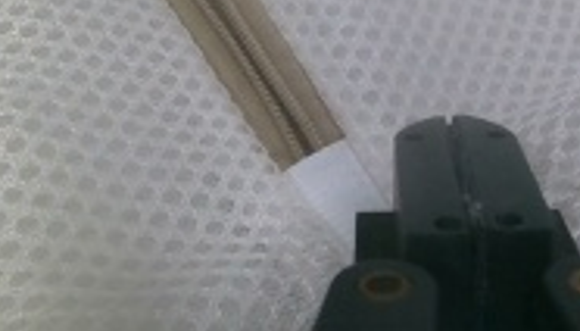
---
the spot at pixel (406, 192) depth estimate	0.079 m.
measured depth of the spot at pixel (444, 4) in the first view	0.117 m.
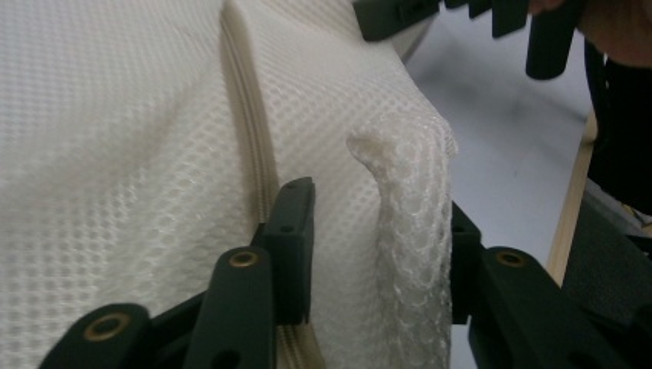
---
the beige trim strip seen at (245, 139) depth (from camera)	0.116 m.
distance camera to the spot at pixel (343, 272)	0.105 m.
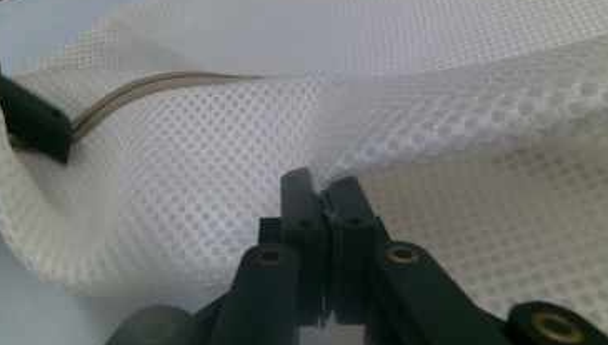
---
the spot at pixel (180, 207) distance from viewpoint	0.113 m.
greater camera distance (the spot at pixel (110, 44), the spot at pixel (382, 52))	The spot at pixel (110, 44).
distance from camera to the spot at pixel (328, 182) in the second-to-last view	0.118 m.
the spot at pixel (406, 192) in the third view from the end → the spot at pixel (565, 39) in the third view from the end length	0.049 m.
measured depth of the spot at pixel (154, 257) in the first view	0.100 m.
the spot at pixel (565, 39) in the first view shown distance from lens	0.108 m.
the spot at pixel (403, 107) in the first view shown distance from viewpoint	0.104 m.
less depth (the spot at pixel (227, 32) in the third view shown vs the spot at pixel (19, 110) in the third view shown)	The spot at pixel (19, 110) in the third view shown.
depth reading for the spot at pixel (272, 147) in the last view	0.128 m.
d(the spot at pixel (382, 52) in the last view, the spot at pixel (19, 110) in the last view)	0.168 m.
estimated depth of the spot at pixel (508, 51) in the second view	0.296 m.
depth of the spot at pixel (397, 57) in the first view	0.110 m.
